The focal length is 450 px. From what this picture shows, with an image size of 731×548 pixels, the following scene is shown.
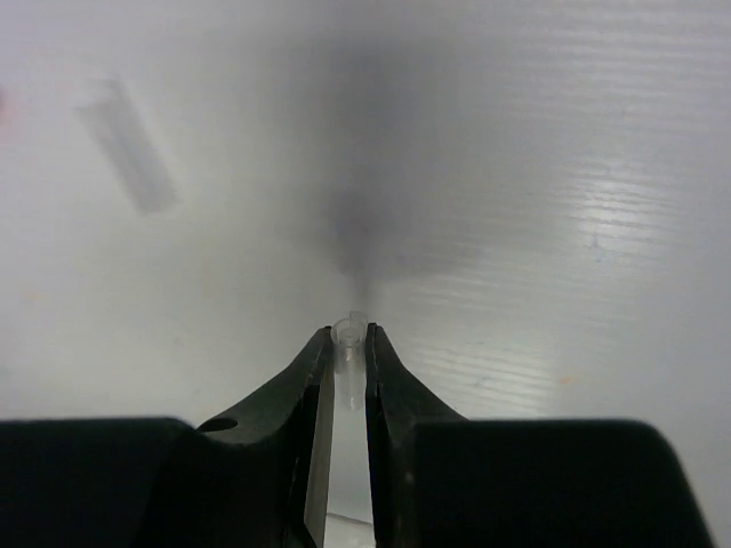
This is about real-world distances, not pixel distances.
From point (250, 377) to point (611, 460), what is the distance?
19.7cm

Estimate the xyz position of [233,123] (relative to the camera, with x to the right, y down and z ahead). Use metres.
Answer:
(-0.040, -0.046, 0.135)

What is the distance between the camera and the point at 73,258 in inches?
7.30

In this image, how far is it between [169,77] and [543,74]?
10.3cm

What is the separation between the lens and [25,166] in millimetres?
161

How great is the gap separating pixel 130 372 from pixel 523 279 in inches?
7.77

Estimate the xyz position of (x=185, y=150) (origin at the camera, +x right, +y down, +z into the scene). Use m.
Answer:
(-0.058, -0.041, 0.144)

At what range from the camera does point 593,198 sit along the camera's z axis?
12.7 cm

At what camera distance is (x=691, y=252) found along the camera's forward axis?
0.132 m

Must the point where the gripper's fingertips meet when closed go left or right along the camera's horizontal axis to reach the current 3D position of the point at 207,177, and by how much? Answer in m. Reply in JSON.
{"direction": "left", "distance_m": 0.048}

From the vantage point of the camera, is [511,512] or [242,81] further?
[242,81]

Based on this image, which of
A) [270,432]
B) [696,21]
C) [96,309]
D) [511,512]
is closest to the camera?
[511,512]

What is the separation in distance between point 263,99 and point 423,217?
5.9cm

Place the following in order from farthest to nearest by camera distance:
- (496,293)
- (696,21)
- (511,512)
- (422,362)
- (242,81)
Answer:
(422,362), (496,293), (242,81), (696,21), (511,512)

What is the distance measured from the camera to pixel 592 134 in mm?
117

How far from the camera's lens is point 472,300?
0.520ft

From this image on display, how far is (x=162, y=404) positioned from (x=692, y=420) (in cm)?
24.8

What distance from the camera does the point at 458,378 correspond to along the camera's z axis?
185 millimetres

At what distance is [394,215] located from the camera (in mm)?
144

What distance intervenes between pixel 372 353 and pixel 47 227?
0.149m

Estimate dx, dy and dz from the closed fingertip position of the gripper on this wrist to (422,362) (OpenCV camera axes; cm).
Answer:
(2.7, 1.5, 3.4)

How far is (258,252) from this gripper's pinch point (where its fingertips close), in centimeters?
4.7

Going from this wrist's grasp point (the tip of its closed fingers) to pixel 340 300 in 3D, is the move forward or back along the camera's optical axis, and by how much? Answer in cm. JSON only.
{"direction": "forward", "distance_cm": 2.1}

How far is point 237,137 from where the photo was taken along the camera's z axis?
13.8 cm

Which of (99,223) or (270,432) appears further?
(99,223)

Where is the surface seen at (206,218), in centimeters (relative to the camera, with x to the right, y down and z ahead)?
(-5.7, -2.1, 15.9)
